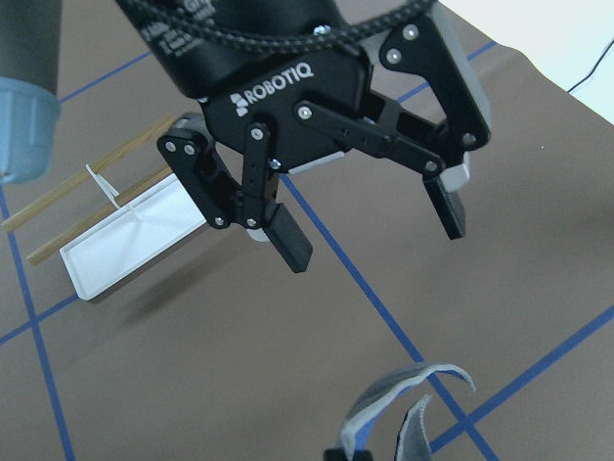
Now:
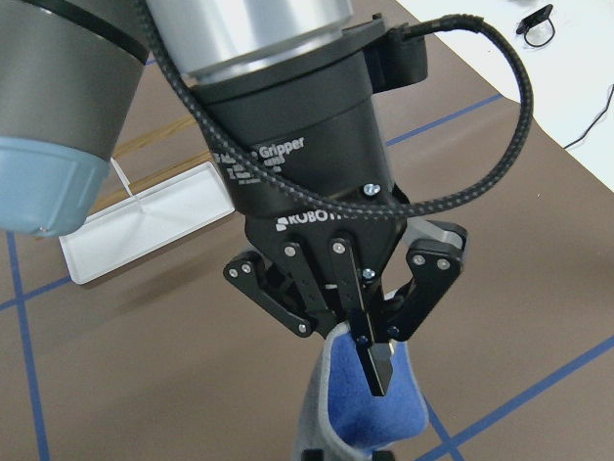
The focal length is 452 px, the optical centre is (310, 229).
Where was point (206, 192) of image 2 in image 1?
hidden
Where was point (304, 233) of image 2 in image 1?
moved
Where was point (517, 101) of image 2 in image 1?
[511, 46]
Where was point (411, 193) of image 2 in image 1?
hidden
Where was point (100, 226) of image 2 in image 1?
[99, 239]
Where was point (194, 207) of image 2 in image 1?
[188, 208]
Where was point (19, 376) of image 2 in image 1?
[41, 396]
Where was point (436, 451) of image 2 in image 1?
[452, 431]
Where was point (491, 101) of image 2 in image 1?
[485, 49]
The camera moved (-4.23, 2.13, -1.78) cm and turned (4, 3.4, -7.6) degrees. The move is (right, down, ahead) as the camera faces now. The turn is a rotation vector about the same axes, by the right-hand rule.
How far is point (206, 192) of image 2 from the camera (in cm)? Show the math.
In image 1: hidden, so can't triangulate
Depth ~ 68.4 cm
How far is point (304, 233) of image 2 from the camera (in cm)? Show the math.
In image 1: it moved, so can't triangulate
Depth ~ 21.0 cm
